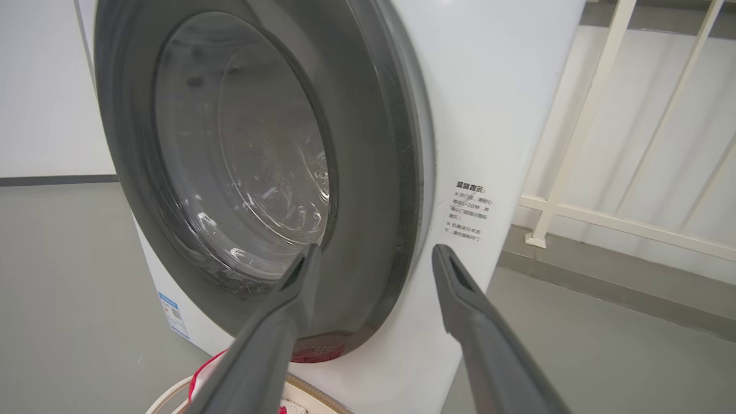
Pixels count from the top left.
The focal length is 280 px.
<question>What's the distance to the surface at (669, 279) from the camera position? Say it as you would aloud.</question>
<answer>thirty-six inches</answer>
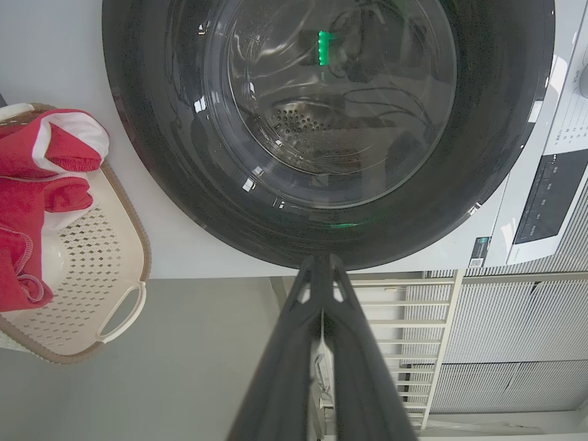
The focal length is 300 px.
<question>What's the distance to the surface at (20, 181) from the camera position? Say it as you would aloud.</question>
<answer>fourteen inches</answer>
